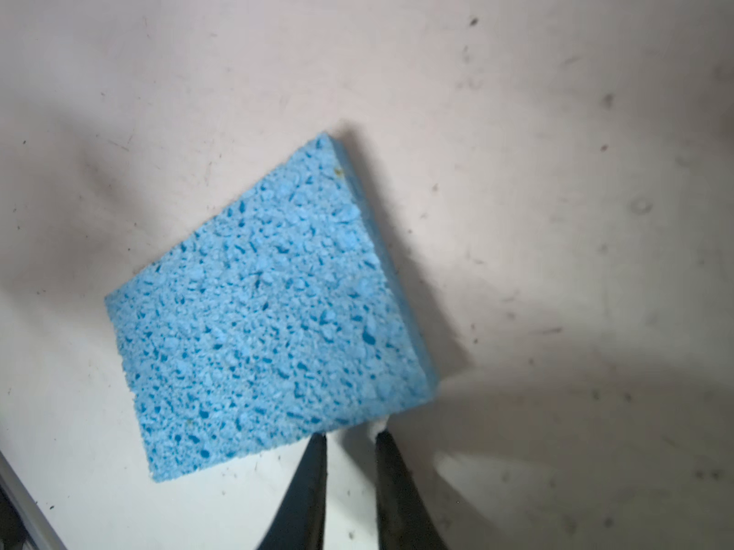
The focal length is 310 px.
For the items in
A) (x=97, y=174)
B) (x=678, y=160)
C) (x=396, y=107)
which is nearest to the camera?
(x=678, y=160)

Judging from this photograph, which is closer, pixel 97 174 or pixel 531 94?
pixel 531 94

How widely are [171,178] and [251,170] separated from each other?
0.04m

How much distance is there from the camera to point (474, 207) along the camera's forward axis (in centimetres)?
8.7

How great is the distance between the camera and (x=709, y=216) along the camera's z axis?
0.07 metres

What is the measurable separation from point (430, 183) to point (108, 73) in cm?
16.7

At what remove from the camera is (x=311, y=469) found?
7.7 centimetres

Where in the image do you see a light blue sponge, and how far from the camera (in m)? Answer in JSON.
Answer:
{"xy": [264, 314], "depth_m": 0.096}

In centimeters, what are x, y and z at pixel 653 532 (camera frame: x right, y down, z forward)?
(6.6, 5.6, 7.7)

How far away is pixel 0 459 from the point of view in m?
0.20

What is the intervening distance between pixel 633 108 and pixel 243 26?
12.4 cm

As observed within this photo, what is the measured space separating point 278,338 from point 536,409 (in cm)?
7.4

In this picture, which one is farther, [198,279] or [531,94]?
[198,279]

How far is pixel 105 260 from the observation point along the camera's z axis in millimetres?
147

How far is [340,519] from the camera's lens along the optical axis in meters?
0.11

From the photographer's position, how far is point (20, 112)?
0.572 ft

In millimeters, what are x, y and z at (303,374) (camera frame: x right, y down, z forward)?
(-19, 28, 91)

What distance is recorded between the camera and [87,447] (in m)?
0.16
